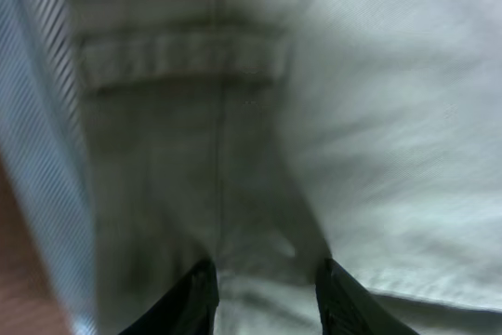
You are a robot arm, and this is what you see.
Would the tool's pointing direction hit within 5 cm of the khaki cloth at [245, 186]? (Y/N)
Y
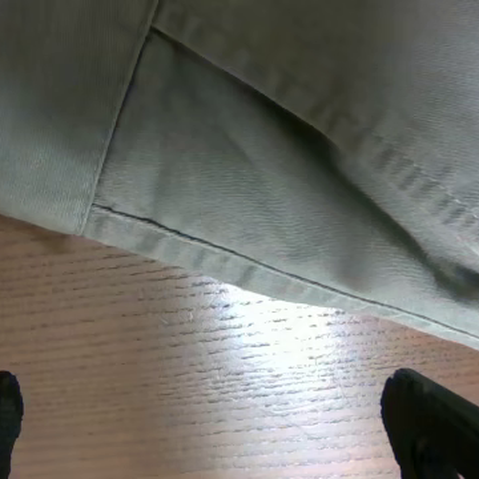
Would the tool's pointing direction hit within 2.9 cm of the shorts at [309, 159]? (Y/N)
N
